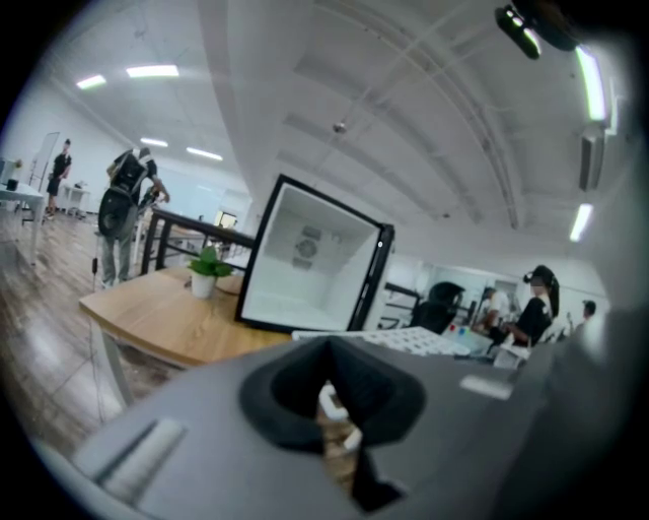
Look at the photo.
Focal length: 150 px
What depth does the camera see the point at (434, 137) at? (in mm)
It's roughly 1859 mm from the lens.
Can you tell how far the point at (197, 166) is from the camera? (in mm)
3250 mm from the camera.
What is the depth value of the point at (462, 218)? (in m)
I'd estimate 3.386 m.
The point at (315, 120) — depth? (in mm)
Maybe 2217 mm.
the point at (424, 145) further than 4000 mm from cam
No
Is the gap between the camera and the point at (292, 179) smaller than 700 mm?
Yes
